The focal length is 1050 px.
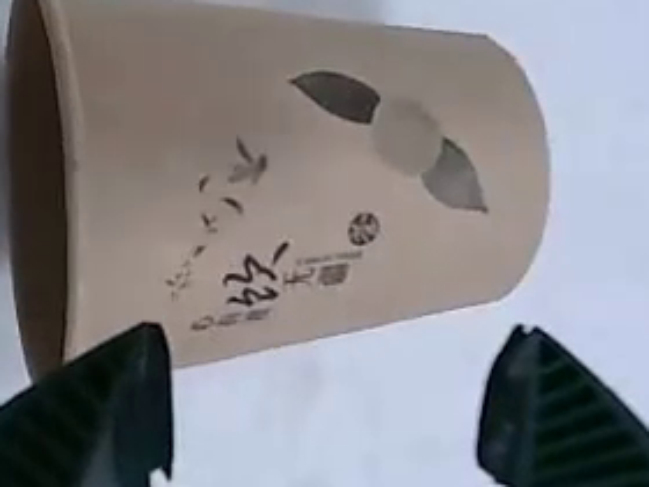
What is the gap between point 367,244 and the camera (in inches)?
6.72

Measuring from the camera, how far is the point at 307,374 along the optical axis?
0.787ft

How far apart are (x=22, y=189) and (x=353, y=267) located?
2.76 inches

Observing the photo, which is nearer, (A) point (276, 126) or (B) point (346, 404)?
(A) point (276, 126)

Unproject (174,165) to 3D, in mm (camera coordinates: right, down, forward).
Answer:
(-21, -11, 150)

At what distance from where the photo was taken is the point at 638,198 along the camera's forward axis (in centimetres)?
25.9

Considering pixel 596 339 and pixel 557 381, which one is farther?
pixel 596 339

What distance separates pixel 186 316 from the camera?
0.159 metres

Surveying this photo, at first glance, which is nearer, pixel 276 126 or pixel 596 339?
pixel 276 126

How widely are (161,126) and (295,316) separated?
0.136 feet

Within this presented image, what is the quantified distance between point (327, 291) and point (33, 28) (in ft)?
0.240

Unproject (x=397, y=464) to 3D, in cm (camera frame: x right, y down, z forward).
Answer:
(1.6, 5.1, 25.1)

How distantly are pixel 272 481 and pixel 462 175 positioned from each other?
0.098m

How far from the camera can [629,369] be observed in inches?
10.49

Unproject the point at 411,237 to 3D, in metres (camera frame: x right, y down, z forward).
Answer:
(0.014, -0.001, 0.175)

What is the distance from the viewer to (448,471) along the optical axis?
25.6cm

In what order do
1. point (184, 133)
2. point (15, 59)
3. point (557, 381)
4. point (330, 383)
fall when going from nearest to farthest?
1. point (557, 381)
2. point (184, 133)
3. point (15, 59)
4. point (330, 383)

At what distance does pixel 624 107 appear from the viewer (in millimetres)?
254

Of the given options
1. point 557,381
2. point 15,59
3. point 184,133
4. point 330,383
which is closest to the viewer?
point 557,381

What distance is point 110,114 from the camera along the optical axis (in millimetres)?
145

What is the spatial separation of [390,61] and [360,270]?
0.035 metres

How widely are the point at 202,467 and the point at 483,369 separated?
0.226ft

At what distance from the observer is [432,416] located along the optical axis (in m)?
0.252
